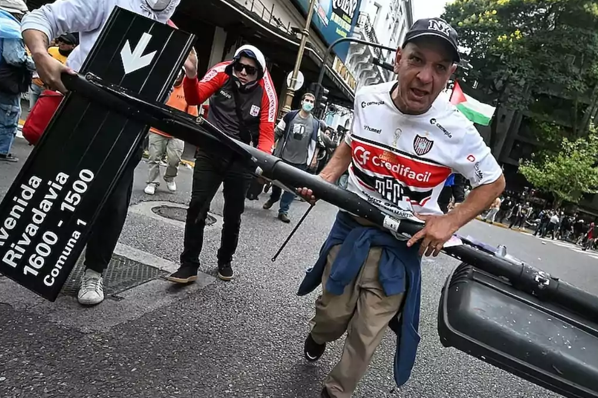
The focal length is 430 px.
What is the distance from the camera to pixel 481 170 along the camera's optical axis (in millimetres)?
2028

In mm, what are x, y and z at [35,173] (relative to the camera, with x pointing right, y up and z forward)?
(-1226, 118, 2044)

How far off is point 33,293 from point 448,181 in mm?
2639

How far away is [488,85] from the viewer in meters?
35.2

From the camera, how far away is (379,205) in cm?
206

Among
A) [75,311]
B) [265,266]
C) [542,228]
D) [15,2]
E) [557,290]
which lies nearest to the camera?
[557,290]

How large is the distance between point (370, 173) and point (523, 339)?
3.39ft

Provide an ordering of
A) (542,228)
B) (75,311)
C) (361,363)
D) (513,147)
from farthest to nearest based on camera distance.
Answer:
(513,147) > (542,228) > (75,311) > (361,363)

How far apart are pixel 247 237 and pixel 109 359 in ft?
10.6

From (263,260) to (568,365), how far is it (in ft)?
10.8

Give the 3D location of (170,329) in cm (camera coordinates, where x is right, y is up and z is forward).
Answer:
(-79, -81, 269)

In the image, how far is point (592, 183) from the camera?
2790cm

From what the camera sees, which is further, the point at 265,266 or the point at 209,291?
the point at 265,266

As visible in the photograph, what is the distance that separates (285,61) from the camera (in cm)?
1817

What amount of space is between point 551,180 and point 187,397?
32497mm

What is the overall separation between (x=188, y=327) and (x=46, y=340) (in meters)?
0.79

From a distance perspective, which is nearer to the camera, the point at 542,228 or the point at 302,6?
the point at 302,6

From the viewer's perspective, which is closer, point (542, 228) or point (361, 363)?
point (361, 363)

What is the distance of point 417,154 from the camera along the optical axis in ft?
6.91

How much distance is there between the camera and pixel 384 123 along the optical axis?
218cm

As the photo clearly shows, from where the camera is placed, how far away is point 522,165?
3310cm

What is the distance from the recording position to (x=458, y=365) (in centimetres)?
337

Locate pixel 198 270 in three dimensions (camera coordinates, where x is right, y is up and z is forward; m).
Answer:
(-0.86, -0.61, 3.71)
